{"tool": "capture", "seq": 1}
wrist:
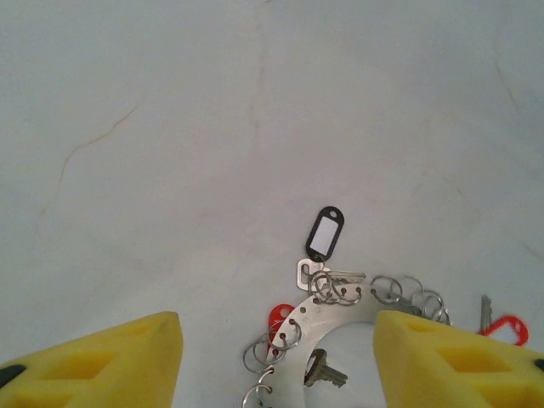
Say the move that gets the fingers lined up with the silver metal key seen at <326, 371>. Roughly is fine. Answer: 34 mm right, then 125 mm down
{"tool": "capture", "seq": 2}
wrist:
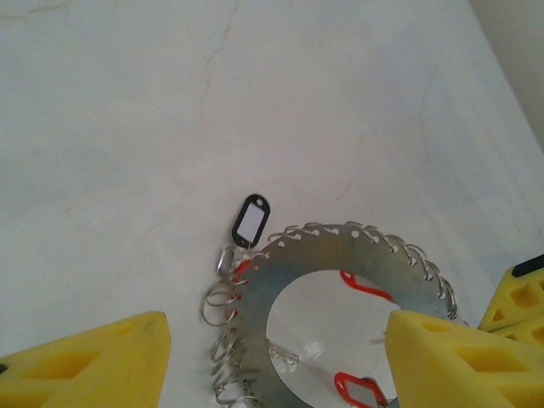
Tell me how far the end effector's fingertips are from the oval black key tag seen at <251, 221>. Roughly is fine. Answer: 162 mm
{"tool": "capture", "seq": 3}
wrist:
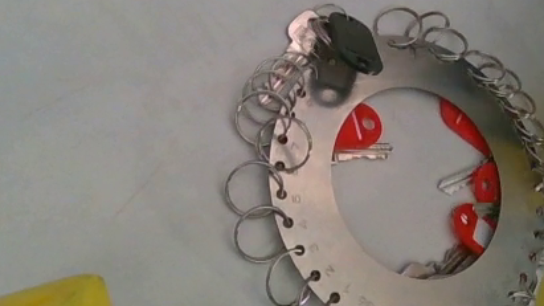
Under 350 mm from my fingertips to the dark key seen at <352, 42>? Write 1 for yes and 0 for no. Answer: 1
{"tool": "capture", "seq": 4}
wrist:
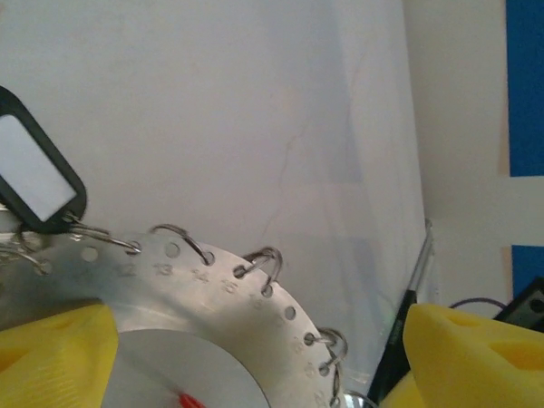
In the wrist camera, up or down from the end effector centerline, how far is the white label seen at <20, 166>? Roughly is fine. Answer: 34 mm up
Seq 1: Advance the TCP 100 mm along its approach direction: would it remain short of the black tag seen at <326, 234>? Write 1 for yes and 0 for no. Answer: 1
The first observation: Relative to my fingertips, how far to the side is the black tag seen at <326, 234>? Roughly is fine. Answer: 39 mm right
